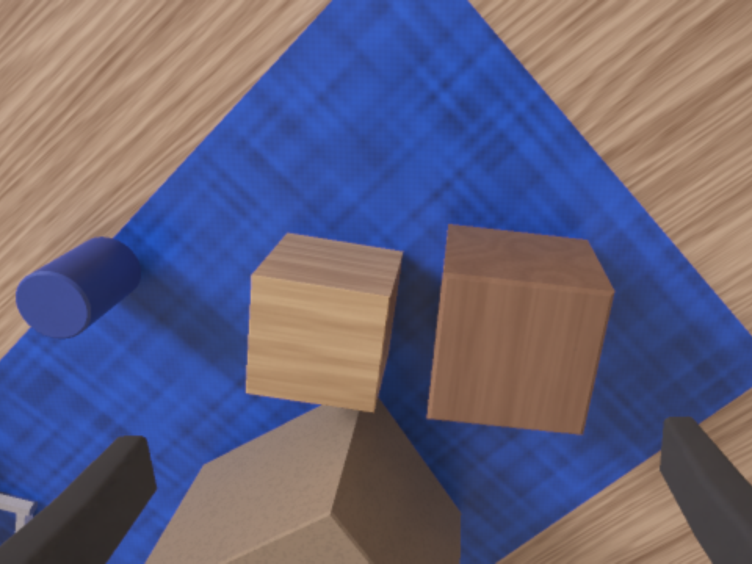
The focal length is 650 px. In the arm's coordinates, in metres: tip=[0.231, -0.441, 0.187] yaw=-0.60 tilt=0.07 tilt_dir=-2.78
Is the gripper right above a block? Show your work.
Block: at (517, 329)
Going straight down, the gripper lands at: (437, 250)
Error right in the picture ~ 0.026 m
Error up in the picture ~ -0.009 m
Picture right, in the arm's axes = (cos(yaw), sin(yaw)) = (cos(-0.60), sin(-0.60)) = (0.825, -0.565)
Picture up, in the arm's axes = (-sin(yaw), cos(yaw)) = (0.565, 0.825)
Move = error right * picture right + error up * picture up = 0.026 * (0.825, -0.565) + (-0.009) * (0.565, 0.825) = (0.016, -0.022) m
Target = tip + move = (0.231, -0.441) + (0.016, -0.022) = (0.247, -0.463) m
Distance to move = sqrt(0.016**2 + (-0.022)**2) = 0.027 m
Lined up (within 0.02 m)? 0.027 >= 0.02, so no
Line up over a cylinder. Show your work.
Cylinder: at (77, 287)
Going straight down, the gripper lands at: (437, 250)
Error right in the picture ~ -0.117 m
Error up in the picture ~ 0.002 m
Picture right, in the arm's axes = (cos(yaw), sin(yaw)) = (cos(-0.60), sin(-0.60)) = (0.825, -0.565)
Picture up, in the arm's axes = (-sin(yaw), cos(yaw)) = (0.565, 0.825)
Move = error right * picture right + error up * picture up = -0.117 * (0.825, -0.565) + 0.002 * (0.565, 0.825) = (-0.095, 0.068) m
Target = tip + move = (0.231, -0.441) + (-0.095, 0.068) = (0.136, -0.373) m
Distance to move = sqrt((-0.095)**2 + 0.068**2) = 0.117 m
Lined up already (within 0.02 m)? 0.117 >= 0.02, so no
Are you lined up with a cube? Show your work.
Cube: at (321, 321)
Going straight down, the gripper lands at: (437, 250)
Error right in the picture ~ -0.035 m
Error up in the picture ~ -0.008 m
Picture right, in the arm's axes = (cos(yaw), sin(yaw)) = (cos(-0.60), sin(-0.60)) = (0.825, -0.565)
Picture up, in the arm's axes = (-sin(yaw), cos(yaw)) = (0.565, 0.825)
Move = error right * picture right + error up * picture up = -0.035 * (0.825, -0.565) + (-0.008) * (0.565, 0.825) = (-0.033, 0.013) m
Target = tip + move = (0.231, -0.441) + (-0.033, 0.013) = (0.198, -0.428) m
Distance to move = sqrt((-0.033)**2 + 0.013**2) = 0.035 m
Lined up (within 0.02 m)? 0.035 >= 0.02, so no
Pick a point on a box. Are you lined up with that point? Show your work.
Box: at (317, 498)
Going straight down, the gripper lands at: (437, 250)
Error right in the picture ~ -0.038 m
Error up in the picture ~ -0.060 m
Picture right, in the arm's axes = (cos(yaw), sin(yaw)) = (cos(-0.60), sin(-0.60)) = (0.825, -0.565)
Picture up, in the arm's axes = (-sin(yaw), cos(yaw)) = (0.565, 0.825)
Move = error right * picture right + error up * picture up = -0.038 * (0.825, -0.565) + (-0.060) * (0.565, 0.825) = (-0.065, -0.028) m
Target = tip + move = (0.231, -0.441) + (-0.065, -0.028) = (0.166, -0.469) m
Distance to move = sqrt((-0.065)**2 + (-0.028)**2) = 0.071 m
Lined up (within 0.02 m)? 0.071 >= 0.02, so no
